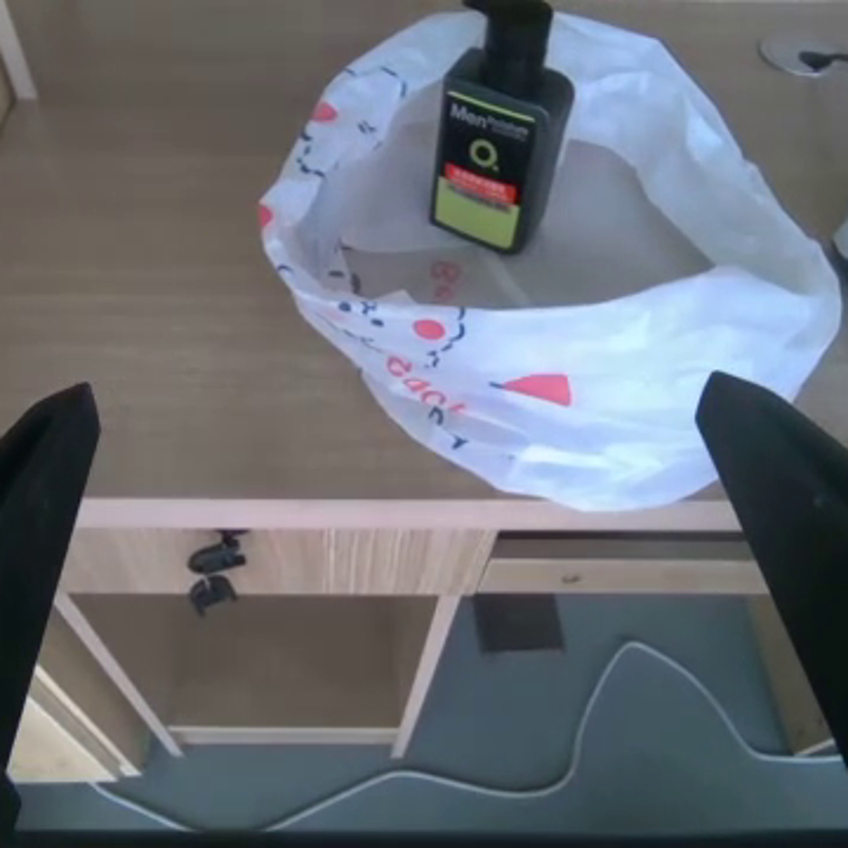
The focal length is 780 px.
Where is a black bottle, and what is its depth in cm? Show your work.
Position in the image: (507, 97)
Endpoints: (443, 106), (561, 136)
Span in pixels = √((561 - 443)² + (136 - 106)²) = 122 px
Actual span ≈ 6.4 cm
Distance = focal length × actual span / span in pixels = 780 × 6.4 / 122 = 40.9 cm
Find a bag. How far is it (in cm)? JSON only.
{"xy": [535, 354], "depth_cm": 27.7}
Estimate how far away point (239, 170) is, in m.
0.513
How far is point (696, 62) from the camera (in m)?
0.593
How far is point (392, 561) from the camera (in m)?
0.452
